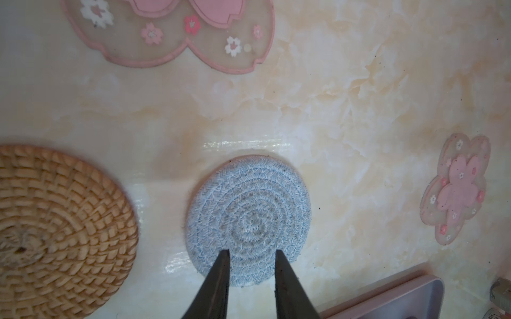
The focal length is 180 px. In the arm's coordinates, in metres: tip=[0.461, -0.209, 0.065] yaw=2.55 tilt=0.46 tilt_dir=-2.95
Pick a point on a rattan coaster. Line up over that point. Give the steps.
Rattan coaster: at (70, 235)
Going straight down, the gripper lands at: (228, 214)
Gap right in the picture ~ -0.096 m
Gap up in the picture ~ 0.005 m (measured in the arm's xy plane; from this camera angle, the point appears below the landing spot)
Picture right, in the arm's axes = (cos(yaw), sin(yaw)) = (cos(2.55), sin(2.55)) = (-0.830, 0.558)
Picture up, in the arm's axes = (-sin(yaw), cos(yaw)) = (-0.558, -0.830)
Move = gap right * picture right + gap up * picture up = -0.096 * (-0.830, 0.558) + 0.005 * (-0.558, -0.830) = (0.077, -0.058) m
Target = tip + move = (0.461, -0.209) + (0.077, -0.058) = (0.538, -0.267) m
Distance to move = sqrt(0.077**2 + (-0.058)**2) = 0.096 m
Lined up before the move (within 0.02 m)? 0.096 >= 0.02, so no
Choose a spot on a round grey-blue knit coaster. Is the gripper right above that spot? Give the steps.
Round grey-blue knit coaster: at (249, 213)
Going straight down, the gripper lands at: (228, 214)
Gap right in the picture ~ 0.017 m
Gap up in the picture ~ -0.002 m
Picture right, in the arm's axes = (cos(yaw), sin(yaw)) = (cos(2.55), sin(2.55)) = (-0.830, 0.558)
Picture up, in the arm's axes = (-sin(yaw), cos(yaw)) = (-0.558, -0.830)
Move = gap right * picture right + gap up * picture up = 0.017 * (-0.830, 0.558) + (-0.002) * (-0.558, -0.830) = (-0.013, 0.011) m
Target = tip + move = (0.461, -0.209) + (-0.013, 0.011) = (0.448, -0.198) m
Distance to move = sqrt((-0.013)**2 + 0.011**2) = 0.017 m
Lined up (within 0.02 m)? 0.017 < 0.02, so yes
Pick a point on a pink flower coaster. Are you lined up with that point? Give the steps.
Pink flower coaster: at (453, 198)
Going straight down, the gripper lands at: (228, 214)
Gap right in the picture ~ 0.319 m
Gap up in the picture ~ -0.029 m (measured in the arm's xy plane; from this camera angle, the point appears above the landing spot)
Picture right, in the arm's axes = (cos(yaw), sin(yaw)) = (cos(2.55), sin(2.55)) = (-0.830, 0.558)
Picture up, in the arm's axes = (-sin(yaw), cos(yaw)) = (-0.558, -0.830)
Move = gap right * picture right + gap up * picture up = 0.319 * (-0.830, 0.558) + (-0.029) * (-0.558, -0.830) = (-0.249, 0.202) m
Target = tip + move = (0.461, -0.209) + (-0.249, 0.202) = (0.212, -0.007) m
Distance to move = sqrt((-0.249)**2 + 0.202**2) = 0.321 m
Lined up (within 0.02 m)? 0.321 >= 0.02, so no
